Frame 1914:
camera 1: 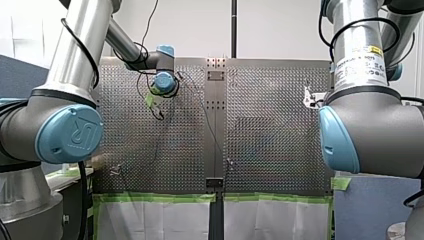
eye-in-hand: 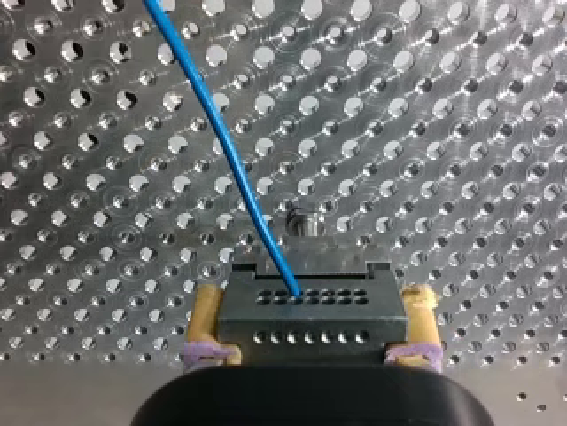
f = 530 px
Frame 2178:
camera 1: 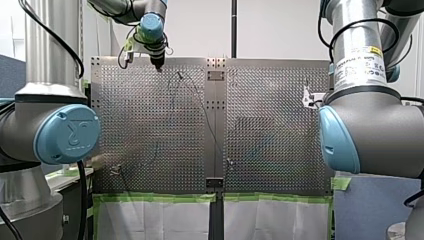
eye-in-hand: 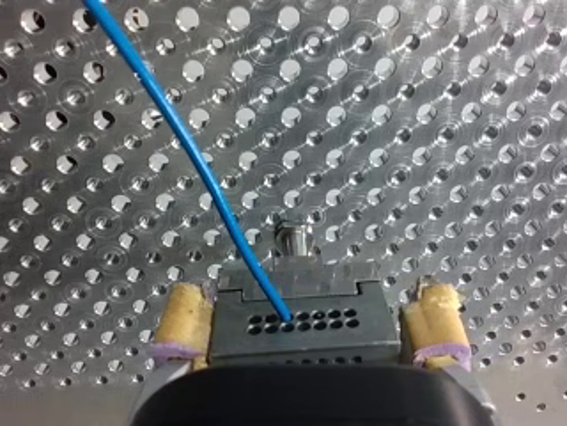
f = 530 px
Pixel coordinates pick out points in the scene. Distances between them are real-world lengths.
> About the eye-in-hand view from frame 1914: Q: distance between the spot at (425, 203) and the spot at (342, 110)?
Approx. 6.3 cm.
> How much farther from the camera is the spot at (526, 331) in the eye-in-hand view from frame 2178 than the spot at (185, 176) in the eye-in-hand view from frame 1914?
4.0 cm.
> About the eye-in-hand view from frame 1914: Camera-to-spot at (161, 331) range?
Approx. 29.9 cm.
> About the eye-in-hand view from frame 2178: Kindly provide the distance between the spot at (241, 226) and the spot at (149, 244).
Approx. 4.6 cm.
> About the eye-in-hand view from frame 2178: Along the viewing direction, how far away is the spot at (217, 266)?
Approx. 27.0 cm.
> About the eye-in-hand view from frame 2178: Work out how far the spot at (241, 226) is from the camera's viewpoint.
Approx. 25.6 cm.
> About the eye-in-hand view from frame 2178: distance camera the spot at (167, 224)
Approx. 25.8 cm.
